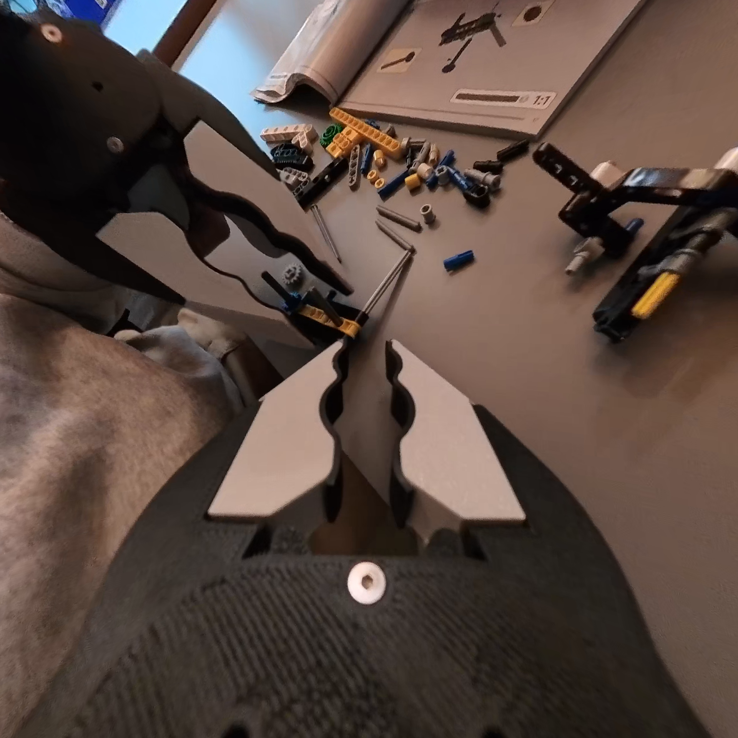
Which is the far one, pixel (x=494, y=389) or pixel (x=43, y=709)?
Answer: I'd go with pixel (x=494, y=389).
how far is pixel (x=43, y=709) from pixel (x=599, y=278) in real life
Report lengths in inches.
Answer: 7.4 inches or so.
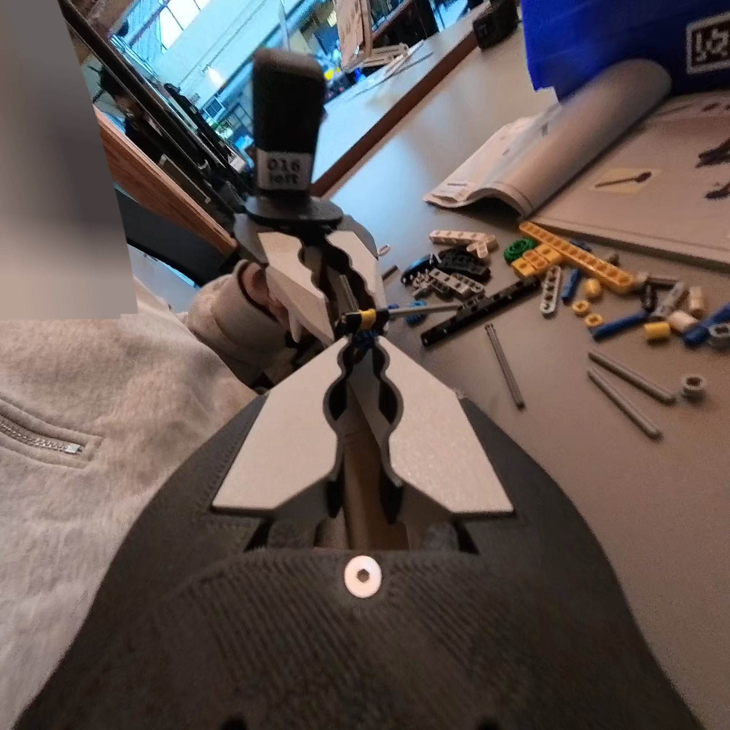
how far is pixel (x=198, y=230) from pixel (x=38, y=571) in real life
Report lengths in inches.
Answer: 76.7 inches or so.
